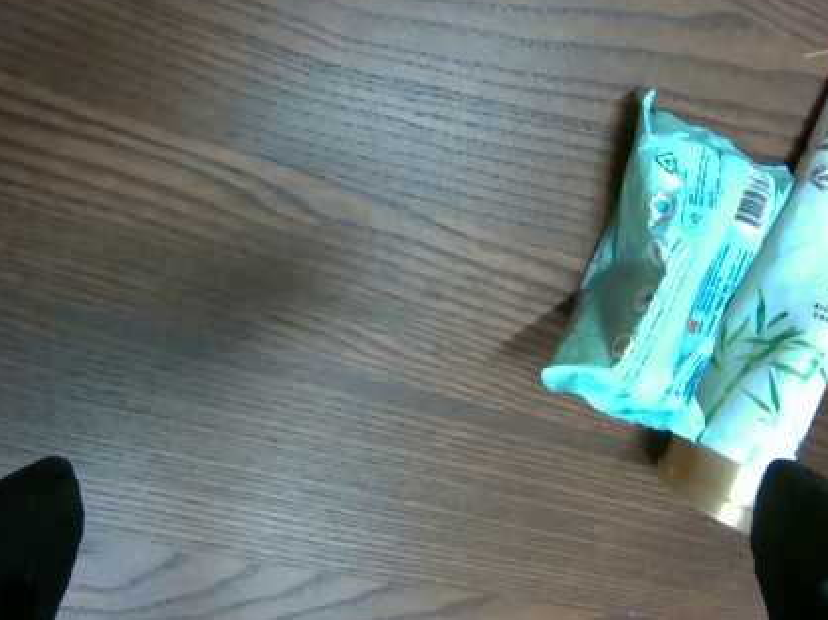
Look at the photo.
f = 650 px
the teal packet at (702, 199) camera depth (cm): 24.6
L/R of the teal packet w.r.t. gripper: right
